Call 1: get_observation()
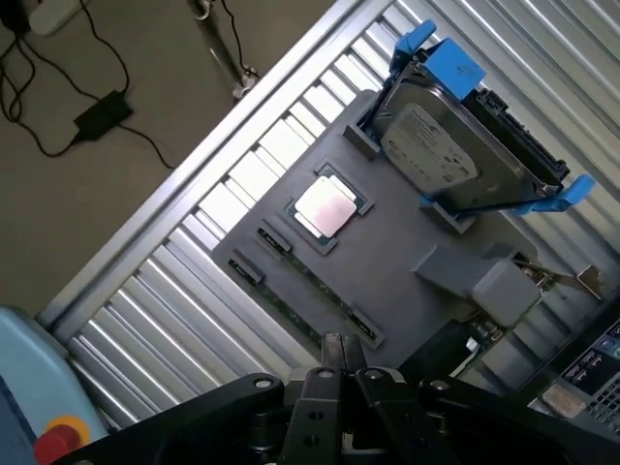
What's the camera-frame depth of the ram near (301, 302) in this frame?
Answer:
The ram near (301, 302) sits about 34.0 cm away.
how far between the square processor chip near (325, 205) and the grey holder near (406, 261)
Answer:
It comes to 8.7 cm.
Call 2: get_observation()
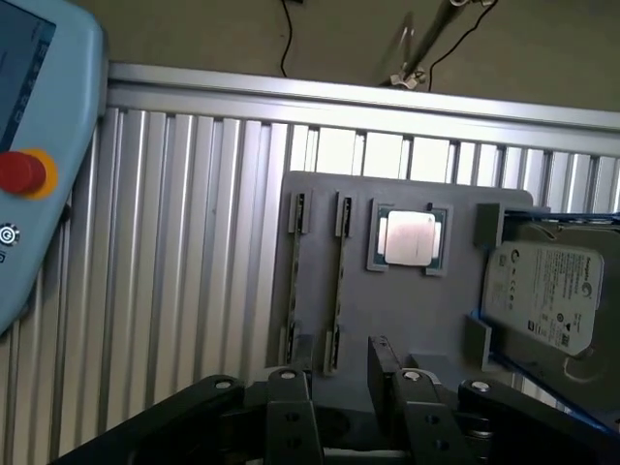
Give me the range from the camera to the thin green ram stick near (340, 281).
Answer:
The camera is 30.8 cm from the thin green ram stick near (340, 281).
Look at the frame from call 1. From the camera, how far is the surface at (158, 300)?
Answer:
Somewhere near 34.8 cm.
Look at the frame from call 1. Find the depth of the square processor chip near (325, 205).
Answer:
I'd say 32.3 cm.
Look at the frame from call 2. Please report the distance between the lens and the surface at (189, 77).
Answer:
About 30.9 cm from the camera.
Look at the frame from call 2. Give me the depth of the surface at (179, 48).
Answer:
Looks like 115.9 cm.
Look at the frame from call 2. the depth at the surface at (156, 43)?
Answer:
115.9 cm.
